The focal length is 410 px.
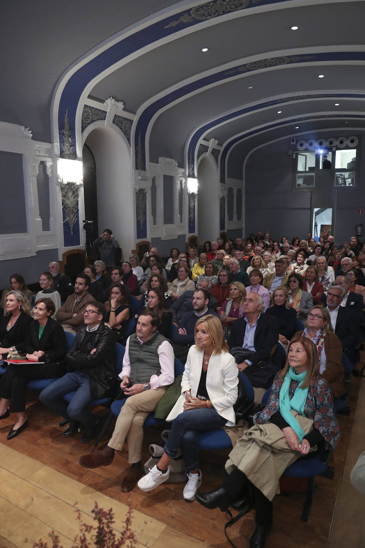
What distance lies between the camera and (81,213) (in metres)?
8.28

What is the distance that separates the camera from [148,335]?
133 inches

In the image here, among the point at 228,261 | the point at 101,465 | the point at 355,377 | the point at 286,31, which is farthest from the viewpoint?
the point at 286,31

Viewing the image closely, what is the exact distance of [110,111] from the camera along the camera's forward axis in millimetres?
8602

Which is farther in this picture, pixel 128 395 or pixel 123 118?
pixel 123 118

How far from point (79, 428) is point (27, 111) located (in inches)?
215

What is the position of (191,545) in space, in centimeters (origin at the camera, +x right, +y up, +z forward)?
(5, -160, 240)

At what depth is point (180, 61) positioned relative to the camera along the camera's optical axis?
26.3ft

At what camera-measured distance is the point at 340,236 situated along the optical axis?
1653 cm

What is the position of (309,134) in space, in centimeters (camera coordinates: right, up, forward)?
(511, 559, 1628)

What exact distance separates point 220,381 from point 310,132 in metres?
15.5

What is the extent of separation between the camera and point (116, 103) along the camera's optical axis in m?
8.68

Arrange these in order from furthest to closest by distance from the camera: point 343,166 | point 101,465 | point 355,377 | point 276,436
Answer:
point 343,166, point 355,377, point 101,465, point 276,436

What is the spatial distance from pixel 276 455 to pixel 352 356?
1.87 metres

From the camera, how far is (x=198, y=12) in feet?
20.6

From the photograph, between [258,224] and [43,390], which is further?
[258,224]

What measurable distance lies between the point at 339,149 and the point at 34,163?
42.7ft

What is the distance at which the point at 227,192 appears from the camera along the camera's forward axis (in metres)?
15.9

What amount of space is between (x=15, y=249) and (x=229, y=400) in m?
5.25

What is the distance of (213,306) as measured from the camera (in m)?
4.52

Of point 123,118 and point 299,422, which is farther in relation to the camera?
point 123,118

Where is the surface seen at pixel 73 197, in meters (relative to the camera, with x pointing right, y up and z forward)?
(-2.16, 1.51, 8.00)

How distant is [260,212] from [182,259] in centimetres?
1095
